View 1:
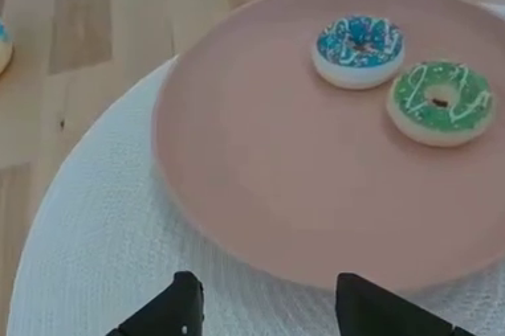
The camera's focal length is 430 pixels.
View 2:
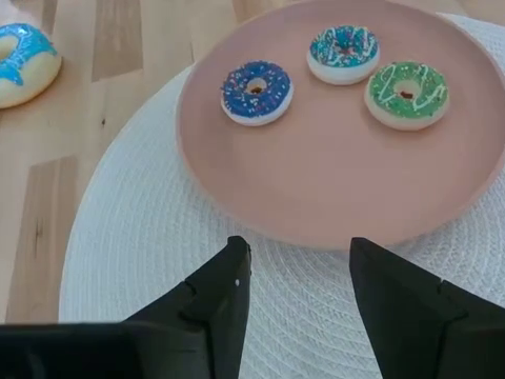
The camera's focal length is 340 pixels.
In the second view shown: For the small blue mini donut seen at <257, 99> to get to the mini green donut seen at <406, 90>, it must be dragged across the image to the right.
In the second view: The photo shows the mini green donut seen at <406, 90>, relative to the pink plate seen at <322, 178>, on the right.
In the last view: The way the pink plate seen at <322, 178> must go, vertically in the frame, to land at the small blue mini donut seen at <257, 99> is up.
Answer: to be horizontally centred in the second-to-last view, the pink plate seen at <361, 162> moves left.
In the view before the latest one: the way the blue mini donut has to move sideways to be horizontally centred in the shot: left.
